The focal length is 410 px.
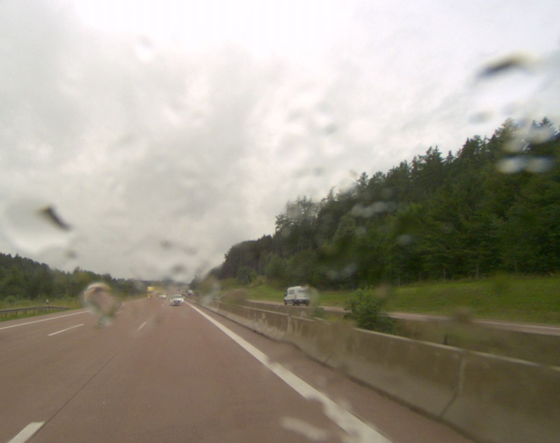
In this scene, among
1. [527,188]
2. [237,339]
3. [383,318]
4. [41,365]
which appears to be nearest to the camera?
[41,365]

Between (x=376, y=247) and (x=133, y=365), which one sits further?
(x=376, y=247)

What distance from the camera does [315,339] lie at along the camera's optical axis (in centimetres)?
929

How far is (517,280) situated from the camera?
42.4 meters

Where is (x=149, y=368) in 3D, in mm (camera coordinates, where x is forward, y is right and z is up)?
(8225, -2892, -3215)

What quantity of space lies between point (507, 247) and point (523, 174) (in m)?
8.64

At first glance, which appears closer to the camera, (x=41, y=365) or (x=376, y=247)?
(x=41, y=365)

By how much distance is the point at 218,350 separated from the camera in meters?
10.9

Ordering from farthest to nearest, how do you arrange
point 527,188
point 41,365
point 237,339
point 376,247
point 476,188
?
point 376,247, point 476,188, point 527,188, point 237,339, point 41,365

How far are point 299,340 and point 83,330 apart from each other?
11.5m

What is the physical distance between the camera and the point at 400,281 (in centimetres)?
6788

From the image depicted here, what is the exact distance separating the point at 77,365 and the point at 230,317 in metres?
13.7

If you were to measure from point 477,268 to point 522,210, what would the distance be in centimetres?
938

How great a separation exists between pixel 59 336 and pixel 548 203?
4556cm

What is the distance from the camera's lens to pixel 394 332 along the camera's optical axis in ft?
33.4

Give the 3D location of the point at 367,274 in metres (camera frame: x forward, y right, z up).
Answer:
(78.19, 14.28, -9.92)

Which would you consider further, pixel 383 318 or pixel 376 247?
pixel 376 247

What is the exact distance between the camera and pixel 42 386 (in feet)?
20.8

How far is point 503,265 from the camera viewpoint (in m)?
50.1

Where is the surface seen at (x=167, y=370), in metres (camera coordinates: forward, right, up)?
(7.93, -2.40, -3.11)

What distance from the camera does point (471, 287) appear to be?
4520 centimetres

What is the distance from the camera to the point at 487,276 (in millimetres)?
48294

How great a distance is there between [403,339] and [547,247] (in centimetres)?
4018
